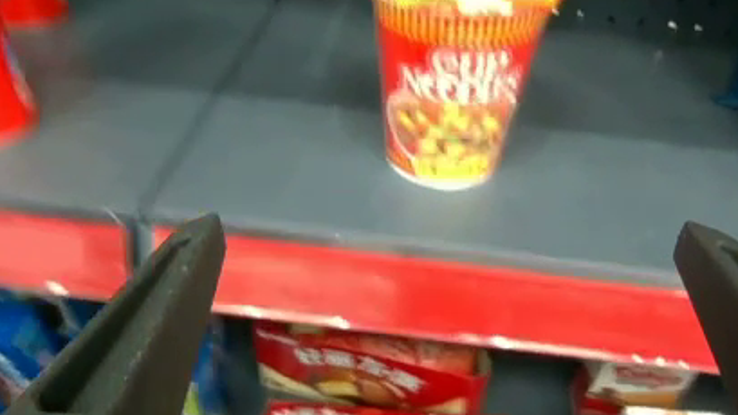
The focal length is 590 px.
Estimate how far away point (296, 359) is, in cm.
62.8
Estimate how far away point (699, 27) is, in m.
0.484
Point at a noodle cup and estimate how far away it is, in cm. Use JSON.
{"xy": [450, 65], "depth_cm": 26.9}
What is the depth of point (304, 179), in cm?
32.3
